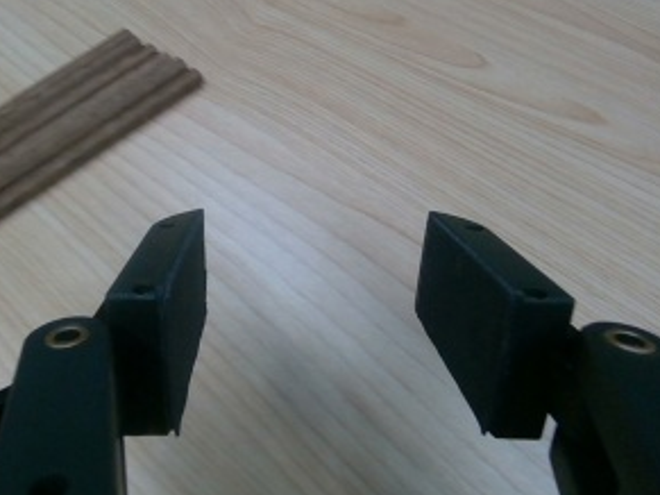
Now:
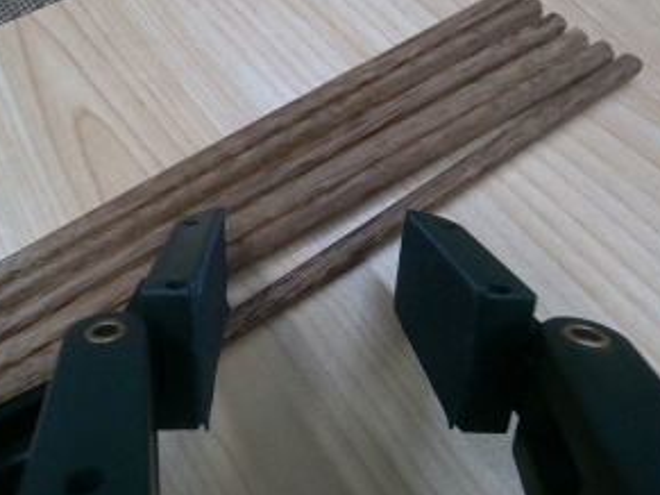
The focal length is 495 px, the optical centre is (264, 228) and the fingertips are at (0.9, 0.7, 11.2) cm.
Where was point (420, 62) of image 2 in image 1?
[46, 94]
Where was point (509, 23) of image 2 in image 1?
[114, 56]
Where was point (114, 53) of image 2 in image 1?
out of view
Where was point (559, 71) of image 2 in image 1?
[144, 83]
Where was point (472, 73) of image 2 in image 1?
[83, 95]
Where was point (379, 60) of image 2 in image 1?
[16, 98]
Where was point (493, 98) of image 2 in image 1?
[95, 110]
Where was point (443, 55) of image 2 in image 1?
[63, 87]
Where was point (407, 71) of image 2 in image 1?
[35, 103]
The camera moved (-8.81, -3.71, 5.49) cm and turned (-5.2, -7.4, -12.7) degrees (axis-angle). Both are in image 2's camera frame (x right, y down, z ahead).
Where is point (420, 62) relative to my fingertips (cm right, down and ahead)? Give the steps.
Match in image 1: (46, 94)
Lens distortion: small
Corrected for the turn = (46, 94) rotated by (5.2, 7.4, 12.7) degrees = (151, 14)
Shift in x = 151 - 420 = -269 px
Pixels from centre = 151 - 264 = -113 px
Depth = (focal length * move right - pixels from centre * move ahead) / shift = (495 * (-8.81) - (-113) * 5.49) / (-269) = (-4360.95 - (-620.37)) / (-269) = -3740.58 / (-269) = 13.9 cm
Right of the camera = (x - centre x) * depth / focal length = (420 - 264) * 13.9 / 495 = 4.4 cm
Down from the camera = (y - centre y) * depth / focal length = (62 - 228) * 13.9 / 495 = -4.7 cm
From the fingertips = (right, down, depth) - fingertips = (4.4, -4.7, 13.9) - (0.9, 0.7, 11.2) = (3.5, -5.4, 2.7) cm
Between the fingers? no
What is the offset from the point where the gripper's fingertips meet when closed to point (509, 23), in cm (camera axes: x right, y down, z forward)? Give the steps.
Match in image 1: (114, 56)
Lens distortion: small
Corrected for the turn = (114, 56) rotated by (5.2, 7.4, 12.7) degrees = (223, -13)
Shift in x = 223 - 509 = -286 px
Pixels from centre = 223 - 264 = -41 px
Depth = (focal length * move right - pixels from centre * move ahead) / shift = (495 * (-8.81) - (-41) * 5.49) / (-286) = (-4360.95 - (-225.09)) / (-286) = -4135.86 / (-286) = 14.5 cm
Right of the camera = (x - centre x) * depth / focal length = (509 - 264) * 14.5 / 495 = 7.2 cm
Down from the camera = (y - centre y) * depth / focal length = (23 - 228) * 14.5 / 495 = -6.0 cm
From the fingertips = (right, down, depth) - fingertips = (7.2, -6.0, 14.5) - (0.9, 0.7, 11.2) = (6.3, -6.7, 3.3) cm
Between the fingers? no
